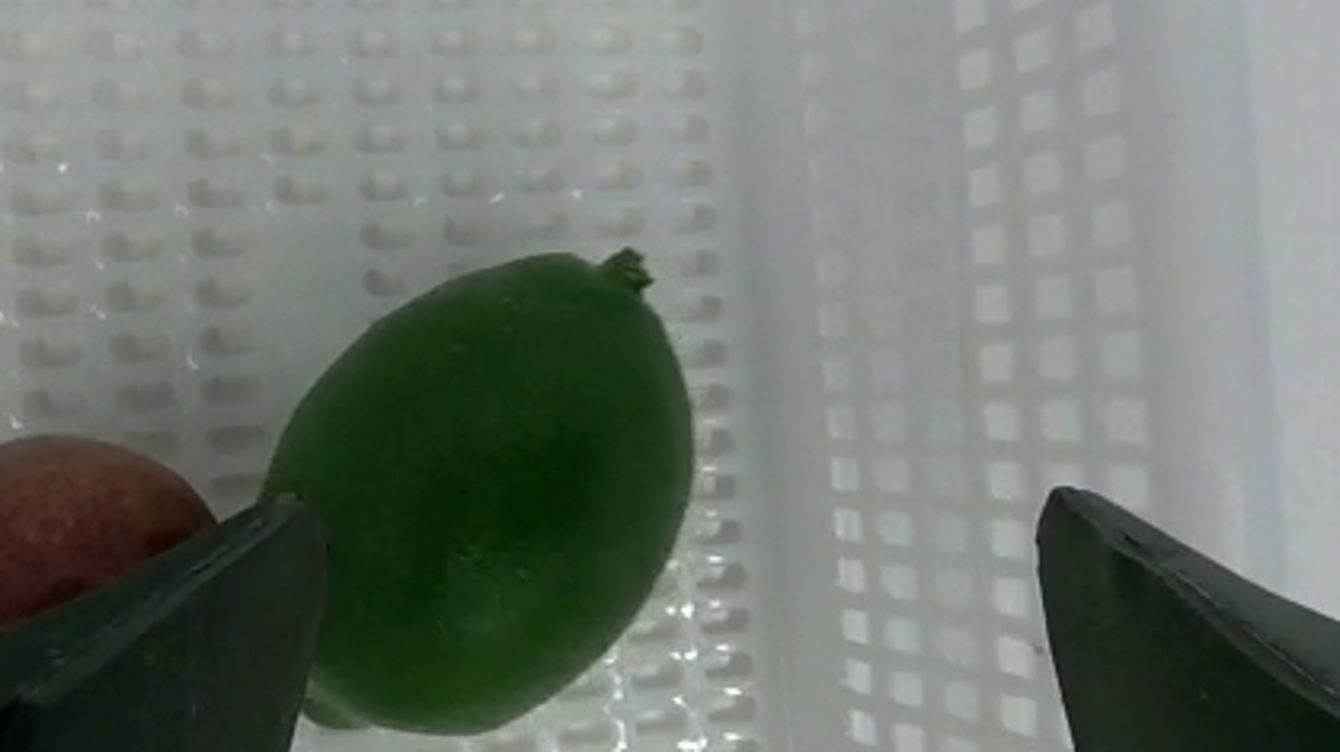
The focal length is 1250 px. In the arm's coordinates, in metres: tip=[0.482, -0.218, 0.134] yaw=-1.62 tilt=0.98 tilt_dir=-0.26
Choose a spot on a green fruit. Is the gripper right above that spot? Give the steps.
Green fruit: pixel (487, 494)
Where the gripper would land: (598, 514)
Gap right in the picture ≈ -0.017 m
Gap up in the picture ≈ 0.003 m
Picture right, in the arm's axes = (cos(yaw), sin(yaw)) = (cos(-1.62), sin(-1.62)) = (-0.049, -0.999)
Picture up, in the arm's axes = (-sin(yaw), cos(yaw)) = (0.999, -0.049)
Move = gap right · picture right + gap up · picture up = -0.017 · (-0.049, -0.999) + 0.003 · (0.999, -0.049) = (0.004, 0.017) m
Goal = tip + move = (0.482, -0.218) + (0.004, 0.017) = (0.486, -0.201) m
Distance to move = √(0.004² + 0.017²) = 0.017 m
Lined up (within 0.02 m)? 0.017 < 0.02, so yes
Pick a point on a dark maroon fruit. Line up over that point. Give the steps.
Dark maroon fruit: pixel (14, 561)
Where the gripper would land: (598, 514)
Gap right in the picture ≈ -0.084 m
Gap up in the picture ≈ -0.006 m
Picture right, in the arm's axes = (cos(yaw), sin(yaw)) = (cos(-1.62), sin(-1.62)) = (-0.049, -0.999)
Picture up, in the arm's axes = (-sin(yaw), cos(yaw)) = (0.999, -0.049)
Move = gap right · picture right + gap up · picture up = -0.084 · (-0.049, -0.999) + (-0.006) · (0.999, -0.049) = (-0.002, 0.084) m
Goal = tip + move = (0.482, -0.218) + (-0.002, 0.084) = (0.480, -0.134) m
Distance to move = √((-0.002)² + 0.084²) = 0.084 m
Lined up already (within 0.02 m)? 0.084 ≥ 0.02, so no
